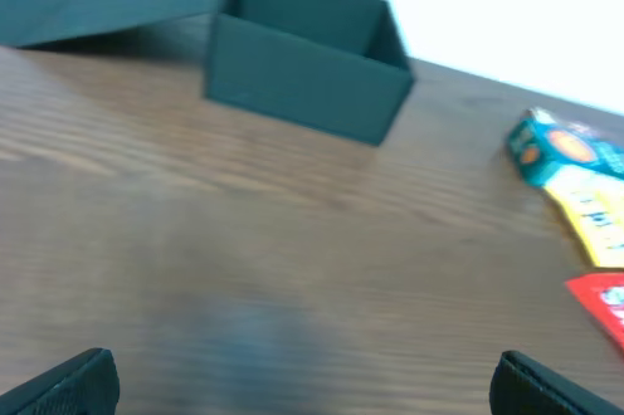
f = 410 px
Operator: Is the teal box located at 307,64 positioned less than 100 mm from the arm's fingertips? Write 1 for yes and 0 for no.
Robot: 0
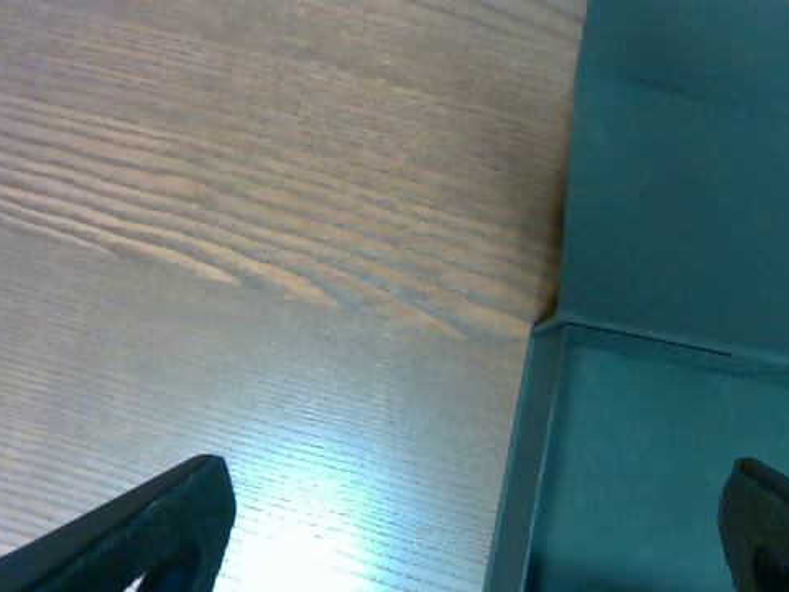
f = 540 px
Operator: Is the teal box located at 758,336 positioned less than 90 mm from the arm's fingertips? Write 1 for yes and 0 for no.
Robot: 0
